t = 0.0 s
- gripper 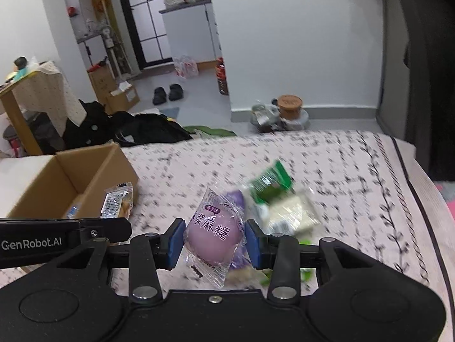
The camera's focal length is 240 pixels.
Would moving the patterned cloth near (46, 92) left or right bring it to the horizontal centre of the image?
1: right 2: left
1: right
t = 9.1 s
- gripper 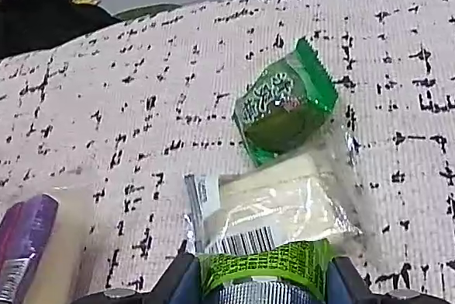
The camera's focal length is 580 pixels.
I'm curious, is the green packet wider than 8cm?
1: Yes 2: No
2: No
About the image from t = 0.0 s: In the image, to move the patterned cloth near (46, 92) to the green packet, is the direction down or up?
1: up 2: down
2: down
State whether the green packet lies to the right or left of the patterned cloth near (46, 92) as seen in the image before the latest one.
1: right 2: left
1: right
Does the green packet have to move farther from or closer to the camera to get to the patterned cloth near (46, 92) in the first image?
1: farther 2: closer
1: farther
